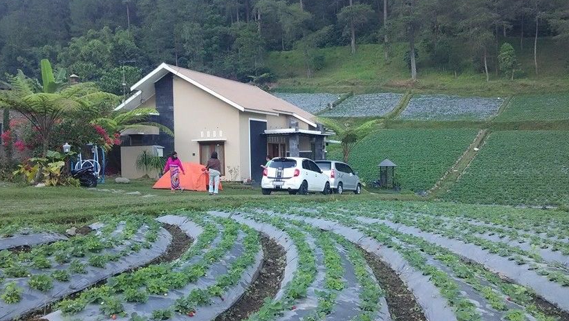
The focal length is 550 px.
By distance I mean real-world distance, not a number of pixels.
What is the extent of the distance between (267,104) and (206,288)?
2394 centimetres

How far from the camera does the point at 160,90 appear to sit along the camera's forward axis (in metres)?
28.2

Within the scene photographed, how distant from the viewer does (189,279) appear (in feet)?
22.8

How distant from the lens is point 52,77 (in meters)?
21.3

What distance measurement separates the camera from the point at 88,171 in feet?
67.5

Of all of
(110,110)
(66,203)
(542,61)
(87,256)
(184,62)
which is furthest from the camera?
(184,62)

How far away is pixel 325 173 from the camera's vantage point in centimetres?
2406

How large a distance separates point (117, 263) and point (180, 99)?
20.2 metres

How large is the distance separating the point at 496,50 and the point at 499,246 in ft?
207

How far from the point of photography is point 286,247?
10.9 metres

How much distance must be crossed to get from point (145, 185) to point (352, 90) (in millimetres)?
43811

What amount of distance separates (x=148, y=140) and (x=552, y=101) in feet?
126

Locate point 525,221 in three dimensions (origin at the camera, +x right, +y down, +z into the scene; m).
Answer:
(6.27, 1.57, 14.07)

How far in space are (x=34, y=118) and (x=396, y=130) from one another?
31323 mm

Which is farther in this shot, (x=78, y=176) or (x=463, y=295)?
(x=78, y=176)

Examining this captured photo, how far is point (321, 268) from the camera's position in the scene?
321 inches

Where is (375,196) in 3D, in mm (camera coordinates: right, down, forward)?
(4051, 1580, 24131)

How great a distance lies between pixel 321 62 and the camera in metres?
77.6

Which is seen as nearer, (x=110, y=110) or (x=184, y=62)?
(x=110, y=110)

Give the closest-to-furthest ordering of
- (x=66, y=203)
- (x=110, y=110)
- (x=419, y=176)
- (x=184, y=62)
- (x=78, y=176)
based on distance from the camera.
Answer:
(x=66, y=203)
(x=78, y=176)
(x=110, y=110)
(x=419, y=176)
(x=184, y=62)

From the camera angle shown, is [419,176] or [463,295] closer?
[463,295]

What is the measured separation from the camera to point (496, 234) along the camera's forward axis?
1179 cm

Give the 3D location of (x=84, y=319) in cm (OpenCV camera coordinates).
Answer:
(-191, 152, 523)
